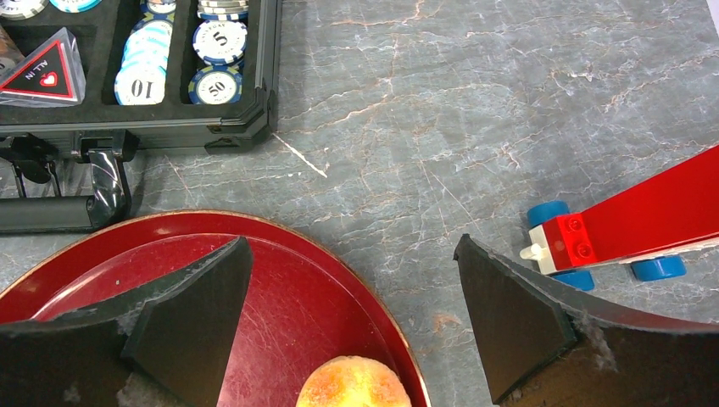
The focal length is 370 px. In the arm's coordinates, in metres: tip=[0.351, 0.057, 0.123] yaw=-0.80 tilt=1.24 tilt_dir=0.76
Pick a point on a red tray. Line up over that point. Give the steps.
Red tray: pixel (315, 318)
Where the gripper would land: (353, 279)
Gap right in the image ~ -0.026 m
Gap up in the image ~ -0.022 m
Image right, in the arm's axes = (cos(yaw), sin(yaw)) = (cos(-0.80), sin(-0.80)) = (0.697, -0.717)
Image up, in the arm's axes = (-sin(yaw), cos(yaw)) = (0.717, 0.697)
Move = gap right * image right + gap up * image up = -0.026 * (0.697, -0.717) + (-0.022) * (0.717, 0.697) = (-0.034, 0.003) m
Goal = tip + move = (0.351, 0.057) + (-0.034, 0.003) = (0.317, 0.060) m
Distance to move = sqrt((-0.034)**2 + 0.003**2) = 0.034 m
Lined up already (within 0.02 m)? 0.034 >= 0.02, so no
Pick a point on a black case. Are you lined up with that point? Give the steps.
Black case: pixel (96, 131)
Where the gripper would land: (353, 279)
Gap right in the image ~ -0.168 m
Gap up in the image ~ 0.091 m
Image right, in the arm's axes = (cos(yaw), sin(yaw)) = (cos(-0.80), sin(-0.80)) = (0.697, -0.717)
Image up, in the arm's axes = (-sin(yaw), cos(yaw)) = (0.717, 0.697)
Move = gap right * image right + gap up * image up = -0.168 * (0.697, -0.717) + 0.091 * (0.717, 0.697) = (-0.052, 0.184) m
Goal = tip + move = (0.351, 0.057) + (-0.052, 0.184) = (0.299, 0.241) m
Distance to move = sqrt((-0.052)**2 + 0.184**2) = 0.191 m
Lined up (within 0.02 m)? 0.191 >= 0.02, so no
